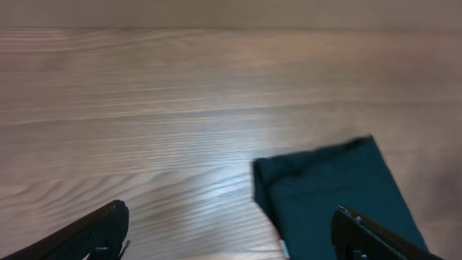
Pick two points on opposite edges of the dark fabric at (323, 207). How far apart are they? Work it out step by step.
Physical size ~ 21.1 cm
Edges: (270, 219), (399, 192)
Apparent size = sqrt((399 - 270)**2 + (219 - 192)**2) = 132 px
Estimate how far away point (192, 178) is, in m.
0.35
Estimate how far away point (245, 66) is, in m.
0.42
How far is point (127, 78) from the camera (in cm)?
37.9
